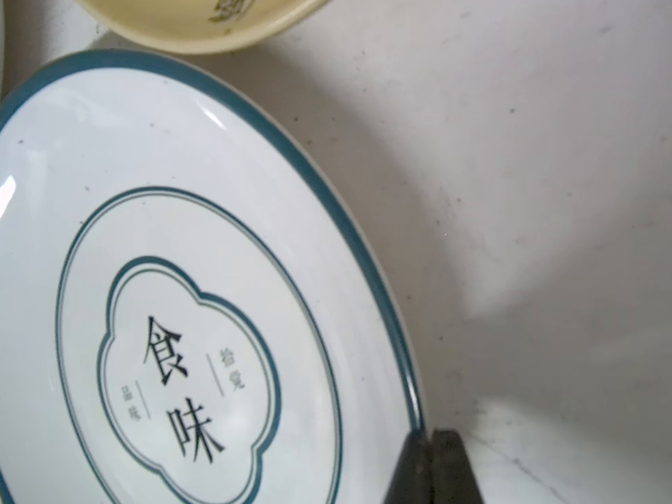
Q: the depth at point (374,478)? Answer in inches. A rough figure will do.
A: Approx. 5 inches
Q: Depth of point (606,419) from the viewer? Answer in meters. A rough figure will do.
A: Approx. 0.09 meters
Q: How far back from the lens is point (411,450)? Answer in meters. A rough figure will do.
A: Approx. 0.09 meters
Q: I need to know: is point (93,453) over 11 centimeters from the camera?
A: Yep
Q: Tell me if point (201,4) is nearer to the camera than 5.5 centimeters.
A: Nope
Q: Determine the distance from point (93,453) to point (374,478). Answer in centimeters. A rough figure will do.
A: Approx. 12 centimeters
